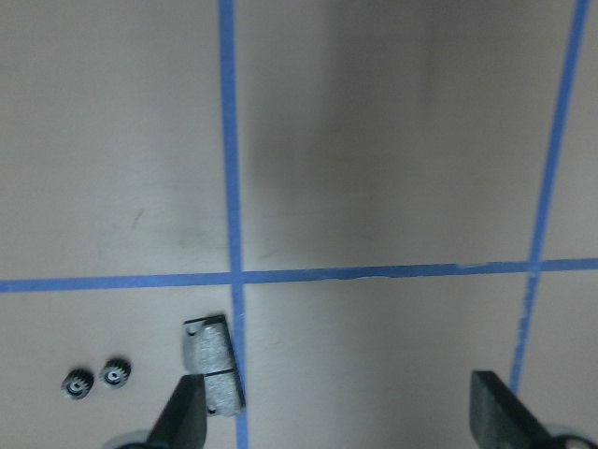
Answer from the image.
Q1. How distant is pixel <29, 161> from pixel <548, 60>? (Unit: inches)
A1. about 14.7 inches

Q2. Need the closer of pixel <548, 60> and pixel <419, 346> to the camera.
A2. pixel <548, 60>

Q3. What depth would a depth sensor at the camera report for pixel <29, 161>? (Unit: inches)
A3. about 11.9 inches

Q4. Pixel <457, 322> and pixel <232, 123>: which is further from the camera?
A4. pixel <457, 322>

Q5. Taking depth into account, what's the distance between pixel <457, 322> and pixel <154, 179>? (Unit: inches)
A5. about 10.5 inches

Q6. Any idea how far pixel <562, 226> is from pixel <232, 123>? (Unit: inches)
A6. about 10.6 inches

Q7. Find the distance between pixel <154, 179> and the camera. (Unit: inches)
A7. about 12.2 inches

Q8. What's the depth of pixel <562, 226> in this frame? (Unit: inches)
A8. about 13.5 inches

